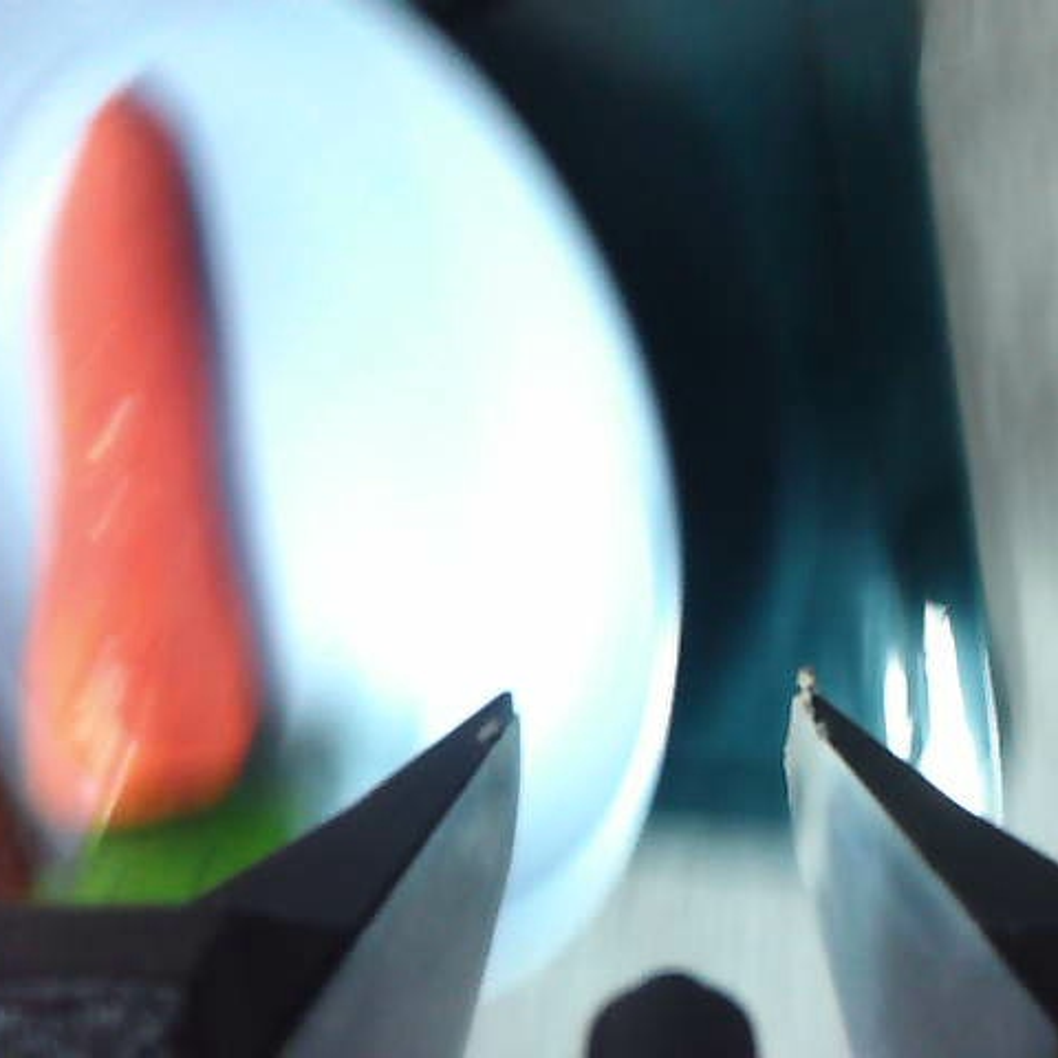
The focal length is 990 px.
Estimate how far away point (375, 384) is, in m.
0.18
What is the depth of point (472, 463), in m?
0.18
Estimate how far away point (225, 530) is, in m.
0.20
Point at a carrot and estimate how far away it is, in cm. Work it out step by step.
Location: (142, 666)
Endpoints: (141, 104), (141, 823)
Span in pixels = 823 - 104 = 719 px
True span ≈ 13.4 cm
Distance from the camera = focal length * true span / span in pixels = 990 * 13.4 / 719 = 18.5 cm
